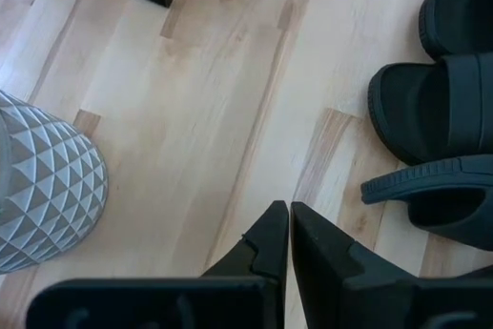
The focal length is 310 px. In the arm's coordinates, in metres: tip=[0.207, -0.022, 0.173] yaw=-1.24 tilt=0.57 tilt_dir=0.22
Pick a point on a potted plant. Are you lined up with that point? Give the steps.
Potted plant: pixel (30, 175)
Spot straight below the gripper: (259, 223)
Offset right in the picture ≈ -0.138 m
Offset up in the picture ≈ 0.024 m
Picture right, in the arm's axes = (cos(yaw), sin(yaw)) = (cos(-1.24), sin(-1.24)) = (0.325, -0.946)
Picture up, in the arm's axes = (-sin(yaw), cos(yaw)) = (0.946, 0.325)
Move = offset right * picture right + offset up * picture up = -0.138 * (0.325, -0.946) + 0.024 * (0.946, 0.325) = (-0.022, 0.138) m
Target = tip + move = (0.207, -0.022) + (-0.022, 0.138) = (0.185, 0.116) m
Length of the move = sqrt((-0.022)^2 + 0.138^2) = 0.140 m
Lined up (within 0.02 m)? 0.140 >= 0.02, so no
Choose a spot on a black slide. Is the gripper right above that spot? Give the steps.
Black slide: pixel (483, 199)
Spot straight below the gripper: (259, 223)
Offset right in the picture ≈ 0.142 m
Offset up in the picture ≈ 0.013 m
Picture right, in the arm's axes = (cos(yaw), sin(yaw)) = (cos(-1.24), sin(-1.24)) = (0.325, -0.946)
Picture up, in the arm's axes = (-sin(yaw), cos(yaw)) = (0.946, 0.325)
Move = offset right * picture right + offset up * picture up = 0.142 * (0.325, -0.946) + 0.013 * (0.946, 0.325) = (0.058, -0.130) m
Target = tip + move = (0.207, -0.022) + (0.058, -0.130) = (0.265, -0.152) m
Length of the move = sqrt(0.058^2 + (-0.130)^2) = 0.142 m
Lined up (within 0.02 m)? 0.142 >= 0.02, so no
